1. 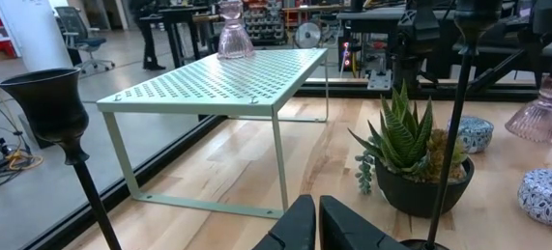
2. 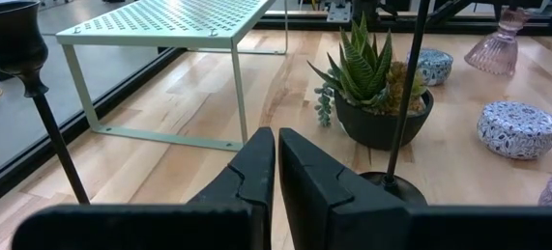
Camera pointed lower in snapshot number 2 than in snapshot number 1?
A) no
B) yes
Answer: B
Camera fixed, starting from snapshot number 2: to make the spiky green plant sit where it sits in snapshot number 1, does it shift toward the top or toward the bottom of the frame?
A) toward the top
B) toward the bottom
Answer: B
